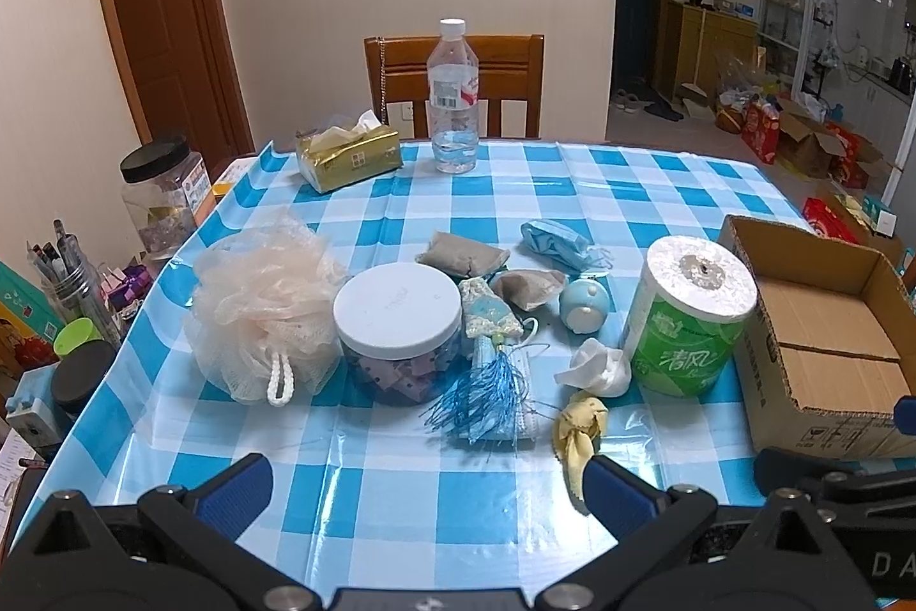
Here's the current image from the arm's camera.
How wide do my fingers need to spread to hold the white-lidded jar seen at (396, 312) in centimetres? Number only. 8.7
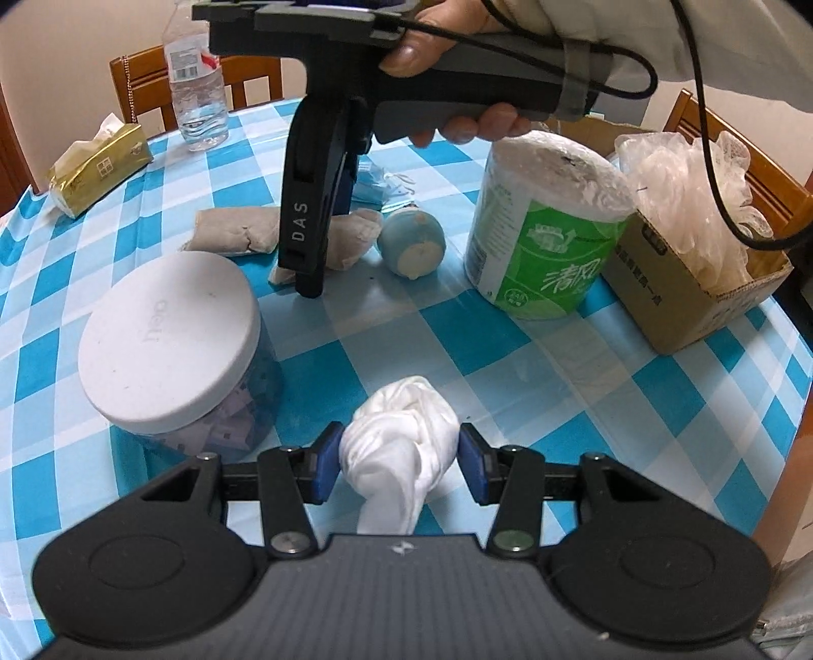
How wide do my fingers need to spread to hold the small blue plush toy in centimetres? Number only. 4.3
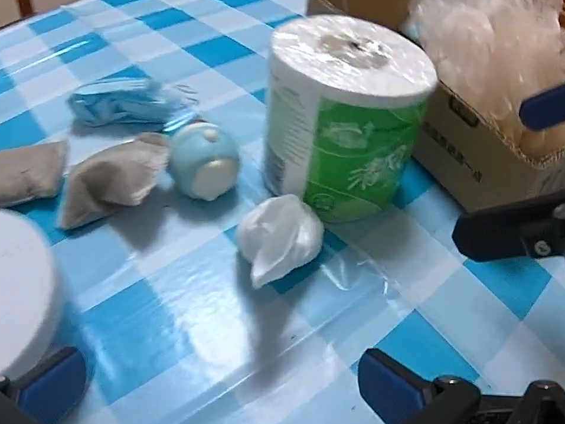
How wide do my fingers need to spread to hold the small blue plush in centimetres? Number only. 4.2
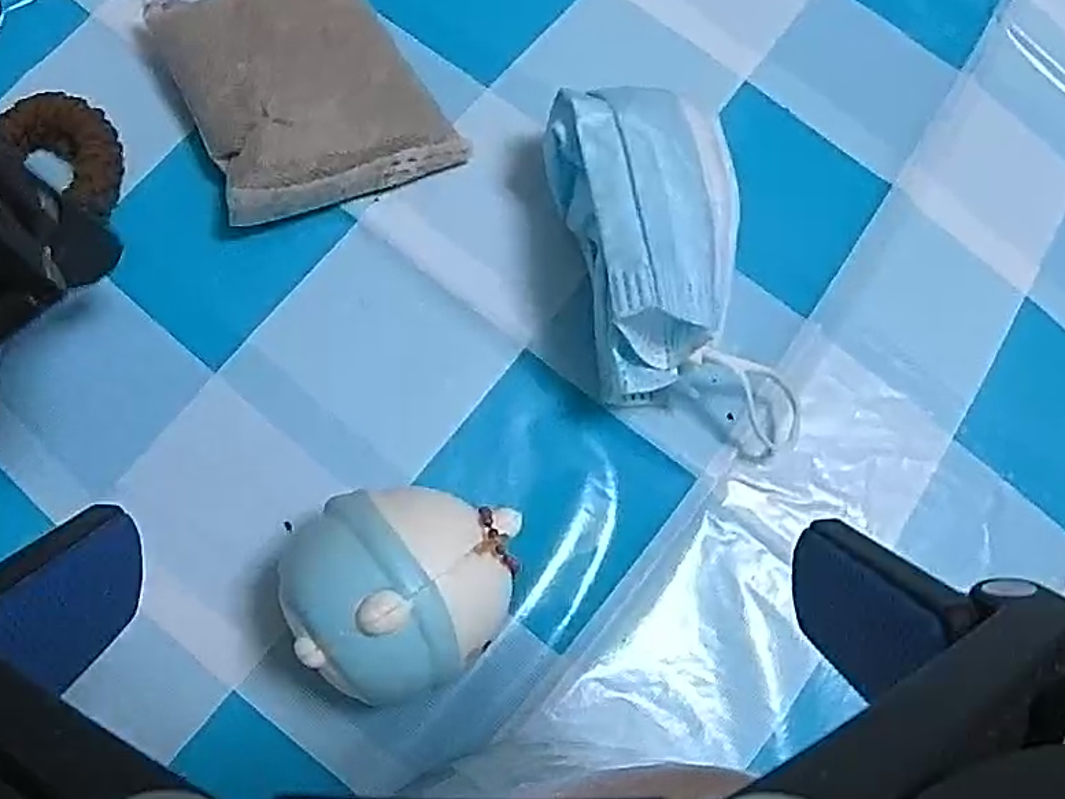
How wide do my fingers need to spread to hold the toy seen at (395, 587) in centimetres? Number only. 4.7
